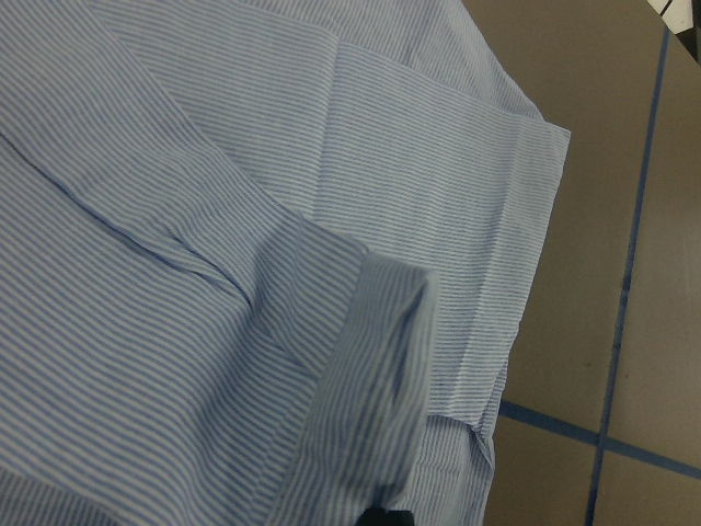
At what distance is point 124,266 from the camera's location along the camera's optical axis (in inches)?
8.05

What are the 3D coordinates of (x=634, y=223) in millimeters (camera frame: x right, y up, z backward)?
(246, 37, -441)

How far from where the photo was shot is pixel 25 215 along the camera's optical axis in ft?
0.606

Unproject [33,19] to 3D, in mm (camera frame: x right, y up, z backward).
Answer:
(-120, 93, -191)

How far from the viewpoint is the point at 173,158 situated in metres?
0.219

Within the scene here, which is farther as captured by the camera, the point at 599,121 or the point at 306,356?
the point at 599,121

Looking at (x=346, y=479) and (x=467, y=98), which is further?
(x=467, y=98)

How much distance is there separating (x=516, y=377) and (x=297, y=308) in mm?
189

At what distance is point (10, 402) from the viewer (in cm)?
17.6

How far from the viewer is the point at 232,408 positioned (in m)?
0.220

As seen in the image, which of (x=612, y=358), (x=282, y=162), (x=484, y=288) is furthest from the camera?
(x=612, y=358)

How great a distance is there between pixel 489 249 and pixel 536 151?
0.087m

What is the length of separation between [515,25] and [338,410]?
312 mm

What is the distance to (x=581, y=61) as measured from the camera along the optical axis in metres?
0.406

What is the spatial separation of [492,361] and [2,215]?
0.873 ft

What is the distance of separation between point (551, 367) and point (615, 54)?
27.7cm

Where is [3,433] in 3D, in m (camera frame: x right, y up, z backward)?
(-0.119, -0.057, -0.173)

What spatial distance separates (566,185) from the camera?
387 mm

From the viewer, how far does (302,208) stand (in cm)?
25.3

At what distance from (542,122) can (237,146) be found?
23.3 cm

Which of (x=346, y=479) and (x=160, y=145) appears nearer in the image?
(x=346, y=479)

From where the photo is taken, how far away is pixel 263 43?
0.810 ft

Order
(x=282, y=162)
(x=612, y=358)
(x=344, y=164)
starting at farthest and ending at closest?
(x=612, y=358), (x=344, y=164), (x=282, y=162)
